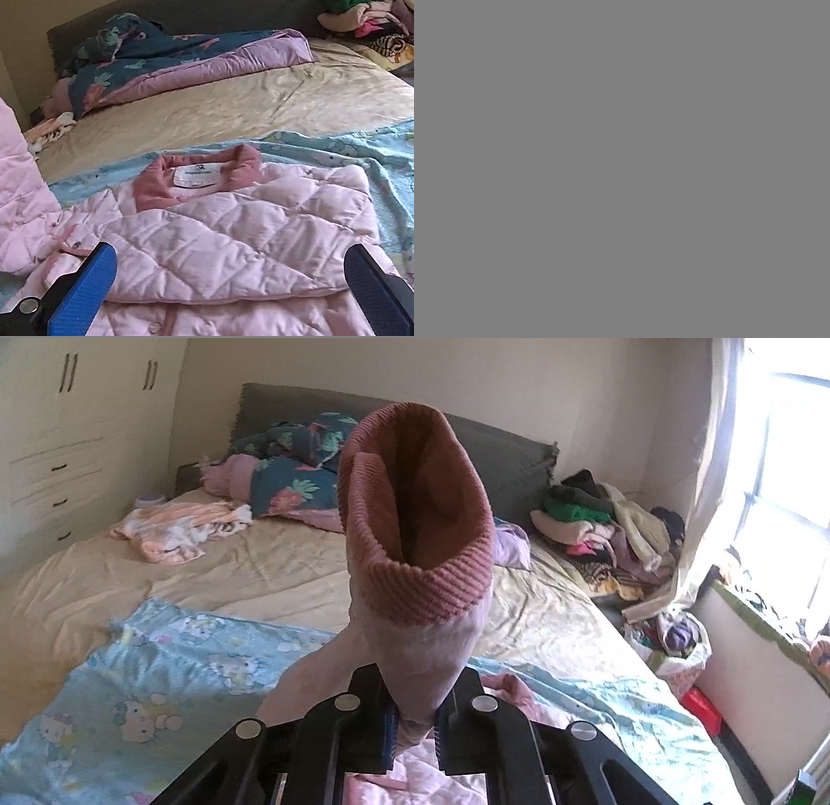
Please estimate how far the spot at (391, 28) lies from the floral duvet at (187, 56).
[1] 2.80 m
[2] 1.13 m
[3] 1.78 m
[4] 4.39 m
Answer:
[2]
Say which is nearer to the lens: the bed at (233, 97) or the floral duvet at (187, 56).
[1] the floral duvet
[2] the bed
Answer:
[2]
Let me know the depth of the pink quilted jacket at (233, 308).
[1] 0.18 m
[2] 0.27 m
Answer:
[2]
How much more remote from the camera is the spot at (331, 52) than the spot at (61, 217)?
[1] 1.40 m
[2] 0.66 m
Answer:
[2]
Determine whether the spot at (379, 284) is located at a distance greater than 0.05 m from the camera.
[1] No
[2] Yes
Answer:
[2]
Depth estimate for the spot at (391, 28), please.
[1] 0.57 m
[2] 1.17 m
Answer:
[2]
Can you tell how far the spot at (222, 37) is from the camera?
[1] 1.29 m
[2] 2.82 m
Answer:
[1]
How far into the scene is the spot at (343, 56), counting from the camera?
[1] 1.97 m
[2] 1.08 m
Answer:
[2]
